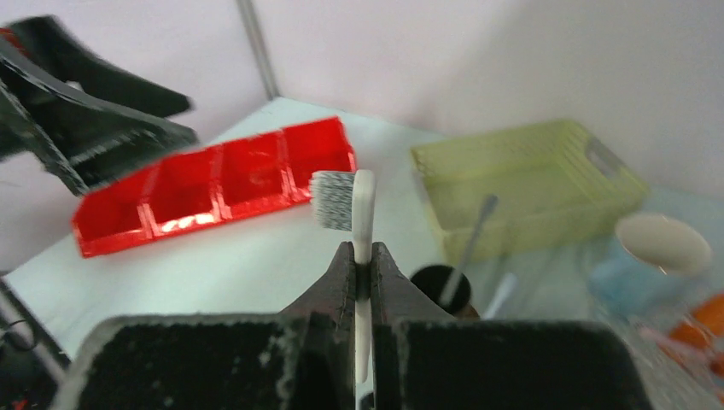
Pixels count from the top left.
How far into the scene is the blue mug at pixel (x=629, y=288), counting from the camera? roughly 15.2 inches
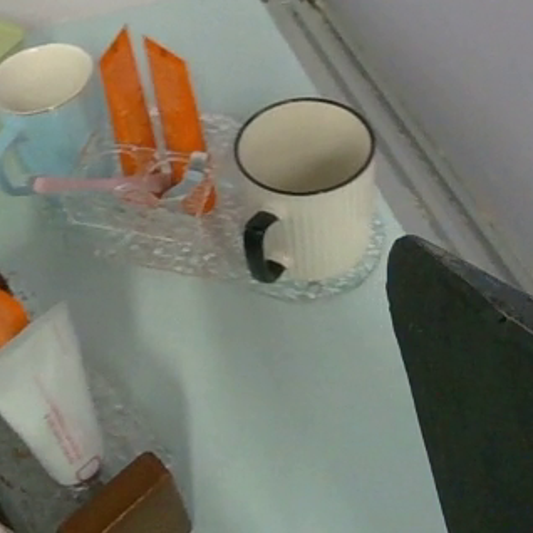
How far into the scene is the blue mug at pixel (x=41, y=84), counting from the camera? roughly 21.5 inches
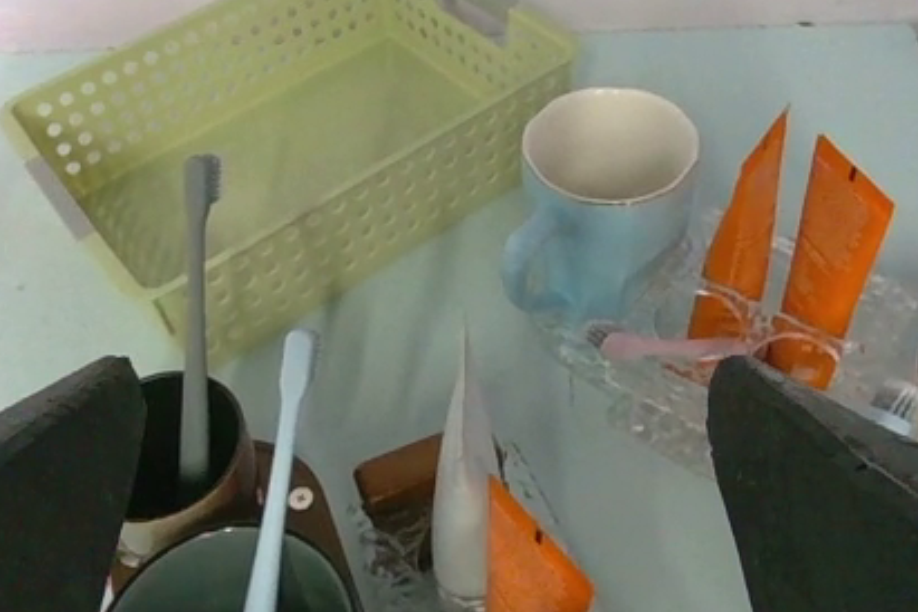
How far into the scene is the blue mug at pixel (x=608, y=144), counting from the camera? roughly 18.5 inches
